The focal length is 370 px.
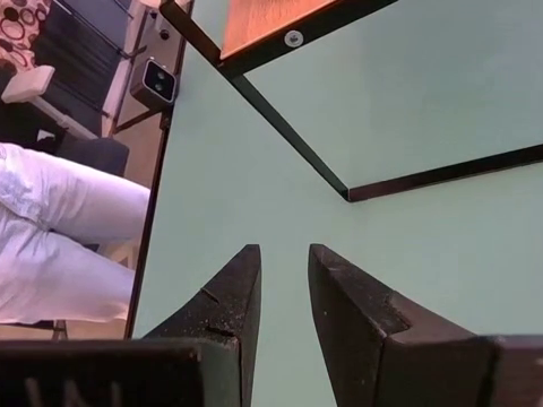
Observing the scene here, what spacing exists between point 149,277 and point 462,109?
311mm

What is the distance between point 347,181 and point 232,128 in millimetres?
154

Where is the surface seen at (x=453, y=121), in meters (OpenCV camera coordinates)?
(0.122, -0.055, 0.251)

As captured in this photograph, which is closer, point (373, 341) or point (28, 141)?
point (373, 341)

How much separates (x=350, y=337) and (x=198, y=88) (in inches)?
16.52

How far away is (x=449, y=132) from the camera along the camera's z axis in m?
0.249

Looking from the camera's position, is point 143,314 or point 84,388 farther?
point 143,314

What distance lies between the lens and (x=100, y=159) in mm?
1120

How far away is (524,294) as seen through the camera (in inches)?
7.65

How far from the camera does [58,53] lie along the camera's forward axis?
2.287 m

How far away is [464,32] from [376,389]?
0.288 meters

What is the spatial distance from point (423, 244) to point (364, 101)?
5.06 inches

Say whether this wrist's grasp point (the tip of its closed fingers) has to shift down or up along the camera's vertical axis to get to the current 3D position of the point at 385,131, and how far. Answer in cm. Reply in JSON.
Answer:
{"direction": "up", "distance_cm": 7.2}

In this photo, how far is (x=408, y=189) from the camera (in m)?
0.250

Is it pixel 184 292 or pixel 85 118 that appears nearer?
pixel 184 292

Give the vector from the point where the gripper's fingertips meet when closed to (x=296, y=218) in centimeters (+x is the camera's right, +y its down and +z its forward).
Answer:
(1.4, -0.6, 18.2)

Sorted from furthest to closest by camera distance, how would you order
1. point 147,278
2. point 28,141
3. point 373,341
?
point 28,141
point 147,278
point 373,341

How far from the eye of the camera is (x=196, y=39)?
150mm

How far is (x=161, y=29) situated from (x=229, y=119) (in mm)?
2499

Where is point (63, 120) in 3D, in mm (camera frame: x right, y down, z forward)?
(-784, -314, 1345)

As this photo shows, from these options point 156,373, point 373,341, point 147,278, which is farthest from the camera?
point 147,278

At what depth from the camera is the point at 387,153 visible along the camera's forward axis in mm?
269

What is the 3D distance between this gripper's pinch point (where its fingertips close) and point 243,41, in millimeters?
96

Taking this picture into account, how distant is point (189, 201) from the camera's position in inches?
14.79

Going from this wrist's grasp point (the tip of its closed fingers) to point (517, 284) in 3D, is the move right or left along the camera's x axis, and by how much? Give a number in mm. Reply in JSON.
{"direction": "right", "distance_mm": 124}

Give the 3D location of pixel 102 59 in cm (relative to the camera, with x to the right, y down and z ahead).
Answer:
(-120.4, -102.6, 254.4)

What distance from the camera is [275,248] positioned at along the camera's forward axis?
293 millimetres
